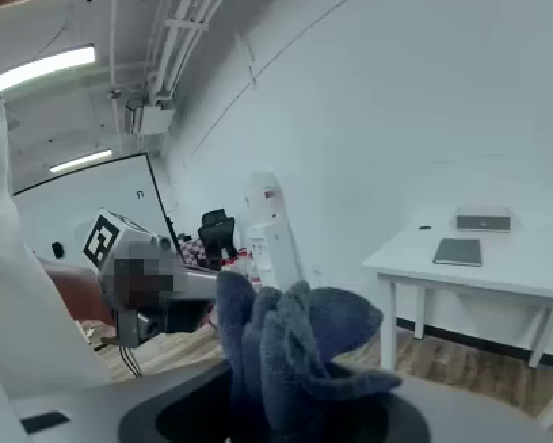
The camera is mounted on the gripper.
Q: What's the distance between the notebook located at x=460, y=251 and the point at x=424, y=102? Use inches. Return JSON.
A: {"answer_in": 31.3}
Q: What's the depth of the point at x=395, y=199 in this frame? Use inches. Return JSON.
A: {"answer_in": 44.2}
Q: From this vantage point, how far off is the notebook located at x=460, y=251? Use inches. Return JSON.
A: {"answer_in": 21.8}
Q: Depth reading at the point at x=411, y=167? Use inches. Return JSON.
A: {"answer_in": 40.0}
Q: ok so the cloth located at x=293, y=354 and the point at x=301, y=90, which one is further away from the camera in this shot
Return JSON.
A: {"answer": "point at x=301, y=90"}
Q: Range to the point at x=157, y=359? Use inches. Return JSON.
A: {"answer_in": 53.9}
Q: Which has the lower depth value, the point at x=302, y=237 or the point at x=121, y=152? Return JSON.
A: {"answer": "point at x=302, y=237"}
